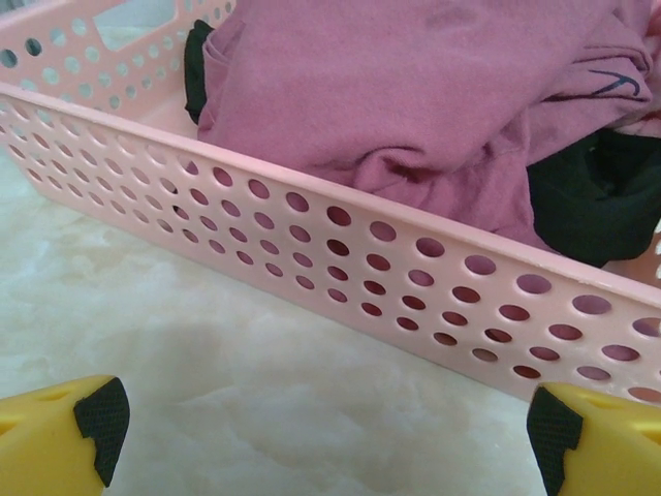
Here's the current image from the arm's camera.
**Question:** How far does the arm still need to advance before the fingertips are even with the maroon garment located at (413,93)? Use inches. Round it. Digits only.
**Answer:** 3

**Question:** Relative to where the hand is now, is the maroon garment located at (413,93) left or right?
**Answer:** right

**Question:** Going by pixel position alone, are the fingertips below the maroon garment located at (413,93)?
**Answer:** yes

